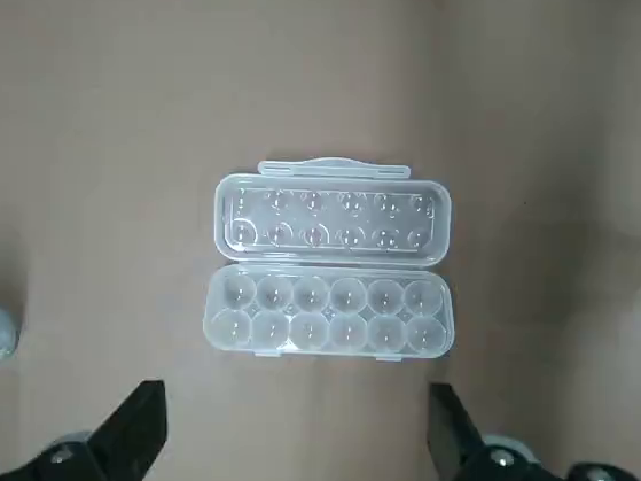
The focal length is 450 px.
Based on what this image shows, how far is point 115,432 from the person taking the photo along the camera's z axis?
10.8cm

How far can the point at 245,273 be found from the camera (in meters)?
0.583

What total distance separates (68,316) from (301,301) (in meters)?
0.322

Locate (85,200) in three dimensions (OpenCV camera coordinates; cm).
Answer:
(-31.5, -5.4, 59.4)

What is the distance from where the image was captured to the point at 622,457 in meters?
0.596

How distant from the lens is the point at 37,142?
0.589m

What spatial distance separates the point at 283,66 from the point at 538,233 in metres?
0.401

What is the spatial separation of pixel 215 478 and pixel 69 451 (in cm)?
59.0

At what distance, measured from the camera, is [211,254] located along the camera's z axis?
1.954ft

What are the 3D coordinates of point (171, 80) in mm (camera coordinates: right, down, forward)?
(-195, -209, 582)

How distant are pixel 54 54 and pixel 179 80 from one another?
168 mm

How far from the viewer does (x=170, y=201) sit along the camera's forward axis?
0.592 metres

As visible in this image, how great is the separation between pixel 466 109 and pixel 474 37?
9.3 centimetres

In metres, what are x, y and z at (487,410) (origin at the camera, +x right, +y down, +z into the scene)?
(0.227, 0.230, 0.597)

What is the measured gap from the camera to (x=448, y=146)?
1.912 feet

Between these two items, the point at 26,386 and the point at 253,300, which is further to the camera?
the point at 26,386

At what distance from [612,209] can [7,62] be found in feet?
2.693

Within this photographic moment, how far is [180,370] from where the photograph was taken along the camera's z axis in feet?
1.982

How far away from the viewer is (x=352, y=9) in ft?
1.883
